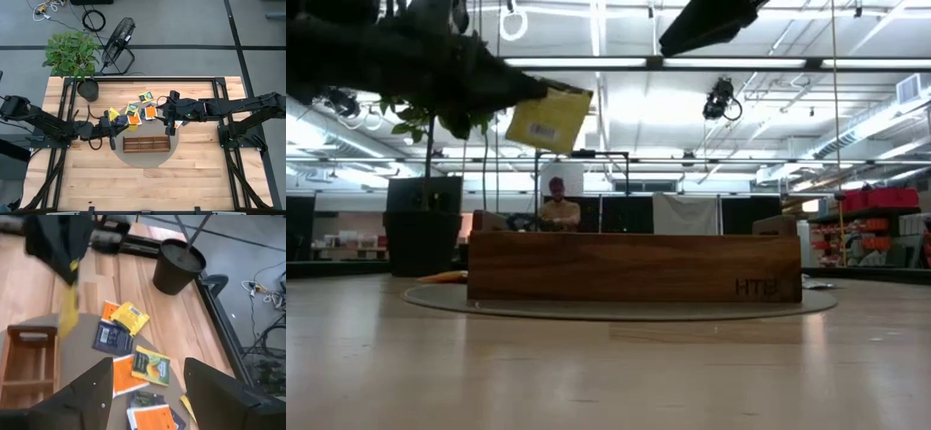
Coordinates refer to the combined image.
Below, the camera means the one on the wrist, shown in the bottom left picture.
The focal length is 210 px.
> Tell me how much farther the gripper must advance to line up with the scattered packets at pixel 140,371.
242 mm in the pointing direction.
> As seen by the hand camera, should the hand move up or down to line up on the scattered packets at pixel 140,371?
Shift down.
